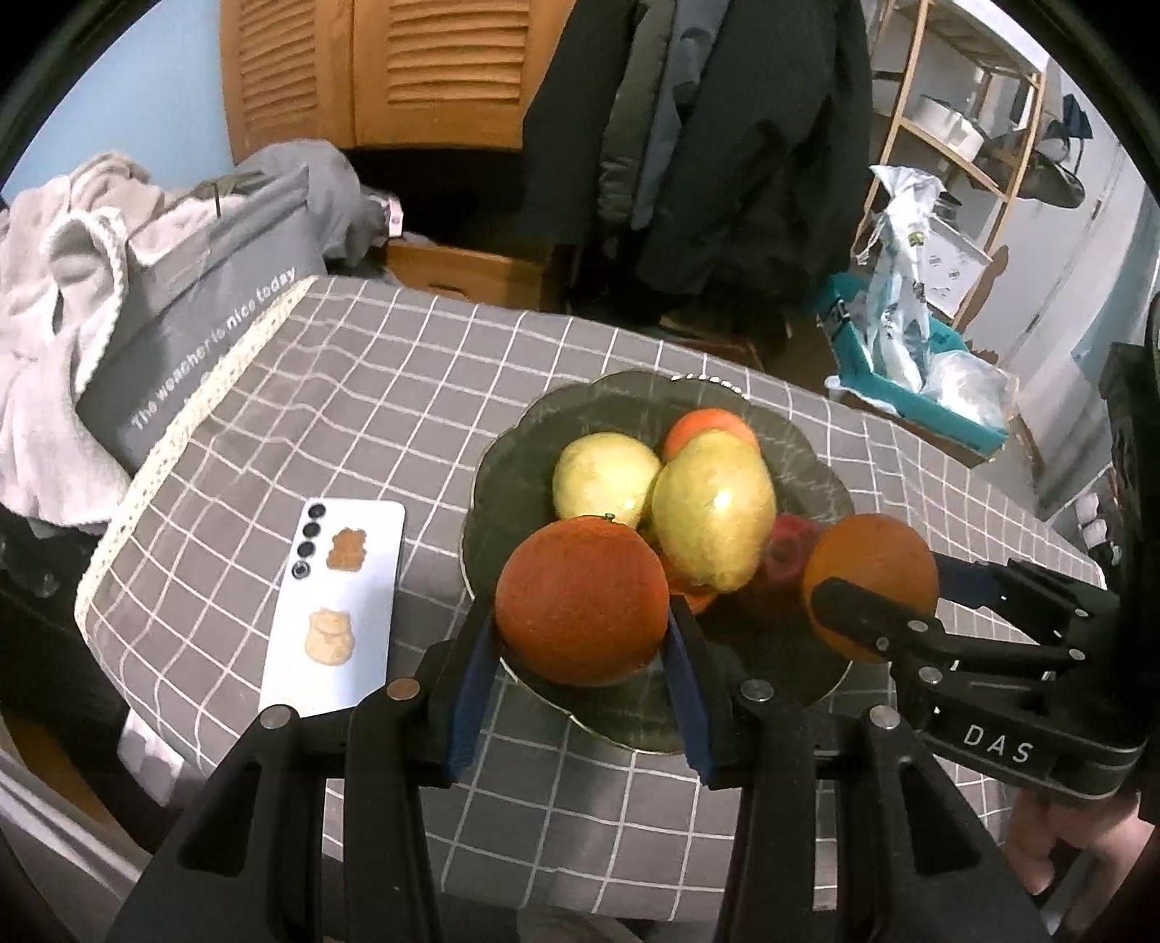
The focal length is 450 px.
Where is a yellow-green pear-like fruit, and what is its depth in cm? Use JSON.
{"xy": [715, 505], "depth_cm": 19.3}
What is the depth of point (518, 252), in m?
0.718
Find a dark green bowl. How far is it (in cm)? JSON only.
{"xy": [638, 404], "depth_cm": 30.9}
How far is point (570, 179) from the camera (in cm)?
47.8
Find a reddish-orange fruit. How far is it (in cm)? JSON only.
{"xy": [581, 594], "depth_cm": 9.7}
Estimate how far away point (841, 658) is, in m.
0.200
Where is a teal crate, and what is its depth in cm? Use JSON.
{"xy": [839, 289], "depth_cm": 57.3}
